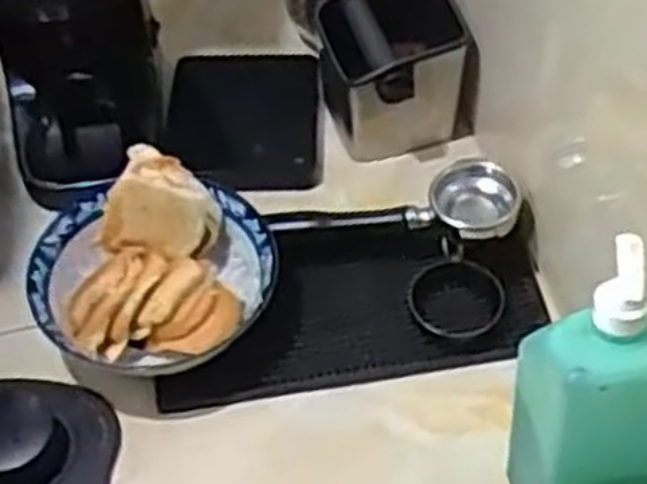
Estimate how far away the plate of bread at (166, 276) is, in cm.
77.4
